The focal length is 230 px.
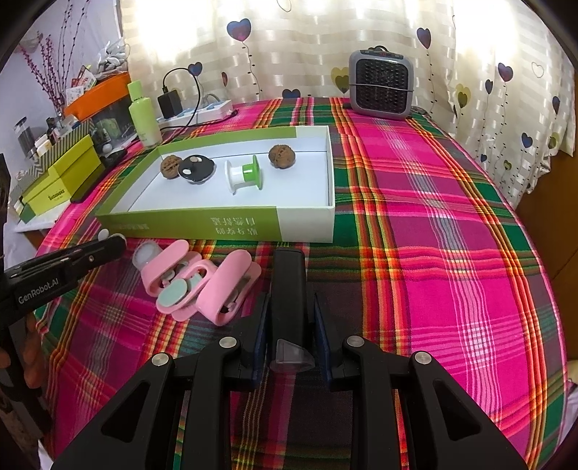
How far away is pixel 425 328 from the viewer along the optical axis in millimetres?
111

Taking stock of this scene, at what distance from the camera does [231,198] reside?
21.4cm

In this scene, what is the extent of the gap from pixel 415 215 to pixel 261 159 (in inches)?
7.18

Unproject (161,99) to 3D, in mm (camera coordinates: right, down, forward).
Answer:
(-302, -328, 401)

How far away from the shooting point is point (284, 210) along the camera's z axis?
0.475 ft

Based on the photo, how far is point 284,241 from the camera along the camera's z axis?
0.17 m

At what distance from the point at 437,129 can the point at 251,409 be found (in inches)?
19.23

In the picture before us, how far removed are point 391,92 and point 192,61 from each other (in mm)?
529

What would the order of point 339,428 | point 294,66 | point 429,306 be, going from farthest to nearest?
point 294,66, point 429,306, point 339,428

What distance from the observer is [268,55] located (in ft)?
1.38

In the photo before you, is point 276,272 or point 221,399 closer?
point 221,399

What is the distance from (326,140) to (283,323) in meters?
0.22

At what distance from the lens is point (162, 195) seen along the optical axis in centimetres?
23.7

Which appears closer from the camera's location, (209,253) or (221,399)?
(221,399)

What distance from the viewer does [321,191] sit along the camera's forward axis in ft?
0.68

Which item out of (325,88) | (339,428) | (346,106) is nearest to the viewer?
(339,428)

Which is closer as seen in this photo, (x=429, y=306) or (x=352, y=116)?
(x=429, y=306)

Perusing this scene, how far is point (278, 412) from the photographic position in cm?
9.1

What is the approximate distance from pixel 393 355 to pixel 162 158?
350 millimetres

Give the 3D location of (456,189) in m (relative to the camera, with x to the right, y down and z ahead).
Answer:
(0.190, -0.054, 0.200)

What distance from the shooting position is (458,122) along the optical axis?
414 millimetres

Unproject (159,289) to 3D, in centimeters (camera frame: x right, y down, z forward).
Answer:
(-9.5, 3.9, 14.1)

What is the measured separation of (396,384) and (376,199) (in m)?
0.16
